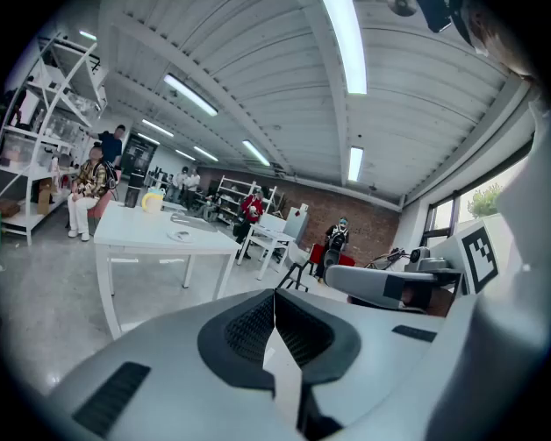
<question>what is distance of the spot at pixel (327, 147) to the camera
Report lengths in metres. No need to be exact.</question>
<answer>roughly 2.64 m</answer>
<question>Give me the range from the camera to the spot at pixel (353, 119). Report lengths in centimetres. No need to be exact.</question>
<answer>roughly 164 cm</answer>
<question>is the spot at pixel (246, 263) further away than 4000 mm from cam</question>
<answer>no</answer>
